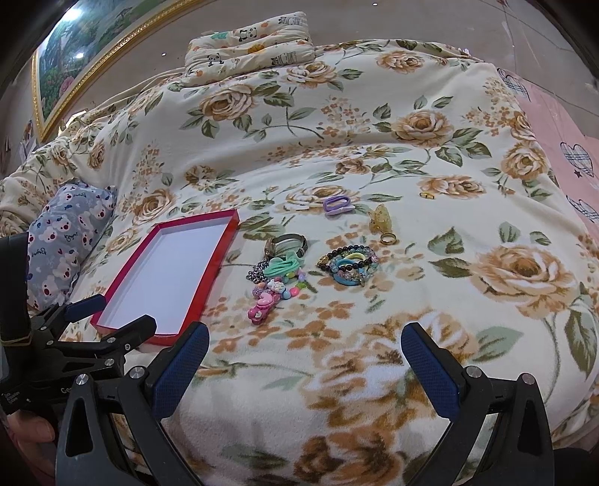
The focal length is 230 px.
Is the jewelry near <288, 273> or is the bed near <374, 150> the farther one from the camera?
I think the bed.
Is the surface at <486, 326> or is the surface at <416, 416> the farther one from the camera?
I think the surface at <486, 326>.
Is the surface at <315, 325> or is the surface at <429, 119> the farther one from the camera?
I think the surface at <429, 119>.
